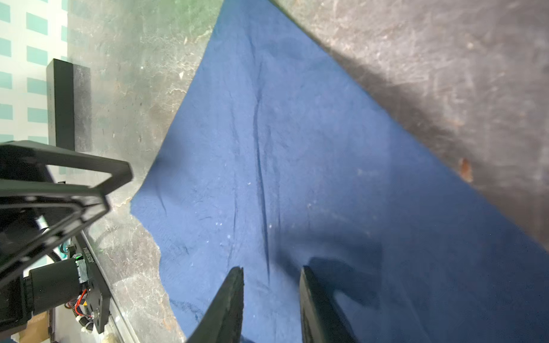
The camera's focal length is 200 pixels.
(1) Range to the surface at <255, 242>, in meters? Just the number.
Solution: 0.117
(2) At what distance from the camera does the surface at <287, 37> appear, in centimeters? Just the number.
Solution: 9.7
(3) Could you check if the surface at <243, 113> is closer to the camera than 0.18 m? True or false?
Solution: True.
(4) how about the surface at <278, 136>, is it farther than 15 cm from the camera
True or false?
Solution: False.
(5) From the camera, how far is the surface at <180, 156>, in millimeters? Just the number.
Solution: 157
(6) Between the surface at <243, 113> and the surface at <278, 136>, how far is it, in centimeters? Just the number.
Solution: 2.8
